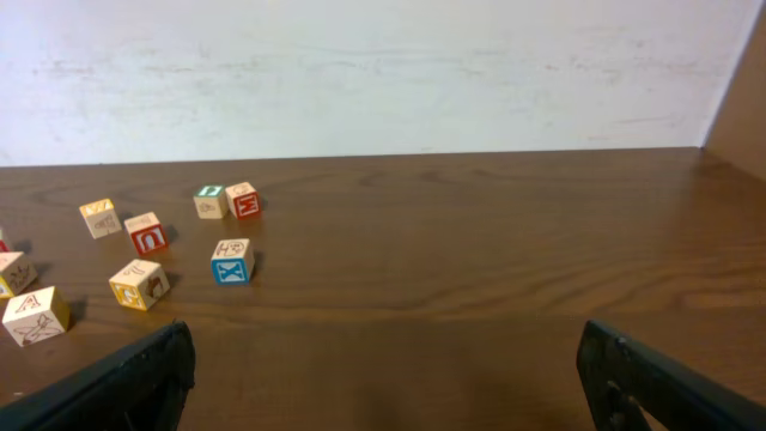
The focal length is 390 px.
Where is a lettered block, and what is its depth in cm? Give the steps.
Location: (232, 261)
Edge pixels: (233, 240), (233, 284)
Span in pixels = 284 - 240 = 44 px
Real span ≈ 4.1 cm
Depth = focal length * real span / span in pixels = 390 * 4.1 / 44 = 36.3 cm
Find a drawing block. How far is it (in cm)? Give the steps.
Location: (99, 214)
Edge pixels: (94, 202), (106, 233)
Span in pixels = sqrt((106 - 94)^2 + (233 - 202)^2) = 33 px
Real span ≈ 3.7 cm
Depth = focal length * real span / span in pixels = 390 * 3.7 / 33 = 43.7 cm
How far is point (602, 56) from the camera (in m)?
0.548
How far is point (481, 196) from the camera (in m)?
0.498
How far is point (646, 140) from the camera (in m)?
0.617
